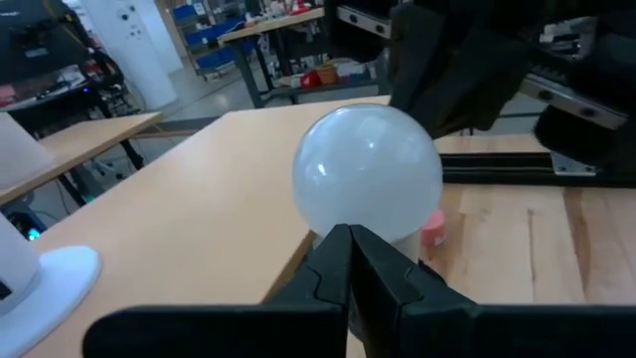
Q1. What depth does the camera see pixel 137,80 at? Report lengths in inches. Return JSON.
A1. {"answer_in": 167.0}

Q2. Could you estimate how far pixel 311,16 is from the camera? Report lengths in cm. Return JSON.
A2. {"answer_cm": 203.0}

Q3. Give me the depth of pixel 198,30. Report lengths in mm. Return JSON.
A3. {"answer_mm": 5334}

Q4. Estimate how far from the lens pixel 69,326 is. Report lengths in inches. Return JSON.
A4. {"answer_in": 19.2}

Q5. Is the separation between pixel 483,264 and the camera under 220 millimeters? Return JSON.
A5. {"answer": false}

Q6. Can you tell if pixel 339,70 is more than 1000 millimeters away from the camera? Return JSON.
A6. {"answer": true}

